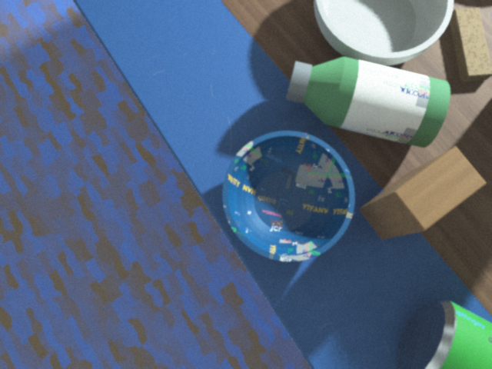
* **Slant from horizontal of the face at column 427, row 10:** 60°
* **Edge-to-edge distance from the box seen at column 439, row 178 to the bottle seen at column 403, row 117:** 0.016 m
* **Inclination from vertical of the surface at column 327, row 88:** 52°
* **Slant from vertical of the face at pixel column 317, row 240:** 31°
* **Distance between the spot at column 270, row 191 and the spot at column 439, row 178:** 0.126 m
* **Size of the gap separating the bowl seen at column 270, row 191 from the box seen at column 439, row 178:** 0.012 m
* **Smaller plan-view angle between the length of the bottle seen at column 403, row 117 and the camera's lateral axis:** 14°
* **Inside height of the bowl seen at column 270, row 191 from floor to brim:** 0.031 m
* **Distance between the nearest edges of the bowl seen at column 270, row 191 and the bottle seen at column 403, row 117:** 0.018 m
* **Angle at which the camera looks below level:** 79°
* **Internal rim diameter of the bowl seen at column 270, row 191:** 0.088 m
